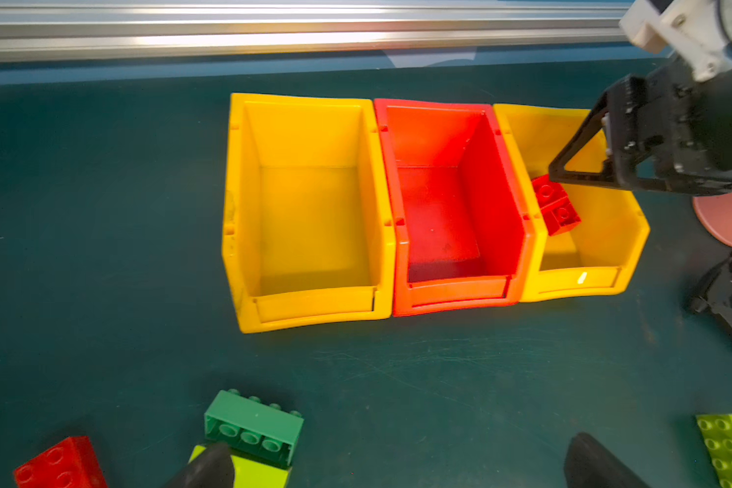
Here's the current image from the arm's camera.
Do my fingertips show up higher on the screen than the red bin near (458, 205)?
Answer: No.
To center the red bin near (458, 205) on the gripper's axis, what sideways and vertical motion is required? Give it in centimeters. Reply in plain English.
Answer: To center the red bin near (458, 205) on the tool axis, the gripper moves 7.3 cm to the right and 3.2 cm down.
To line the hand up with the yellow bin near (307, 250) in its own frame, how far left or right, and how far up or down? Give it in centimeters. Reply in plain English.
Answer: The in-plane displacement from the gripper axis to the yellow bin near (307, 250) amounts to 8.1 cm to the left and 5.2 cm down.
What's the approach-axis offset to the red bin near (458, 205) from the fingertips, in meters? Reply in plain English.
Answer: In the gripper's forward direction, the gap from the tips to the red bin near (458, 205) measures 0.284 m.
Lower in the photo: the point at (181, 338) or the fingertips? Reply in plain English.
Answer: The fingertips are lower in the photo.
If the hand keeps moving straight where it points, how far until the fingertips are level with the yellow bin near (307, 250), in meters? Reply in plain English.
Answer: Only counting the approach direction, the yellow bin near (307, 250) is forward of the fingertip plane by 0.222 m.
